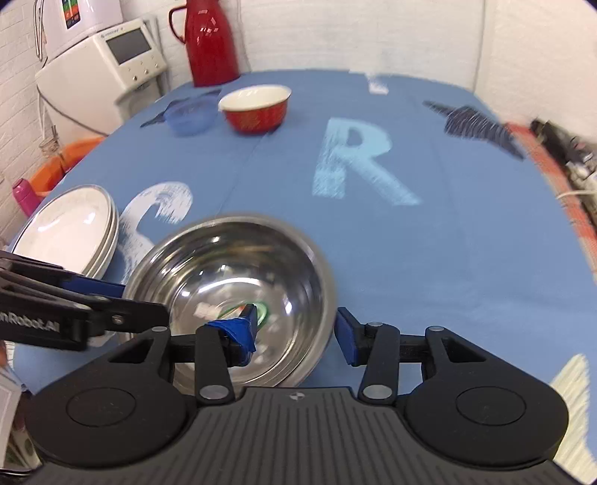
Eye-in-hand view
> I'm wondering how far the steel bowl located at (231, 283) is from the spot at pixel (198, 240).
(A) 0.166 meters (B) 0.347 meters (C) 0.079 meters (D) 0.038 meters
D
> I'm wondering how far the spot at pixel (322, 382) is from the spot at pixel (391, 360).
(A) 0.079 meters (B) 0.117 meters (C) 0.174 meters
B
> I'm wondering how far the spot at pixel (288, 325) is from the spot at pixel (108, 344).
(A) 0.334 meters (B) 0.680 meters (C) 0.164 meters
C
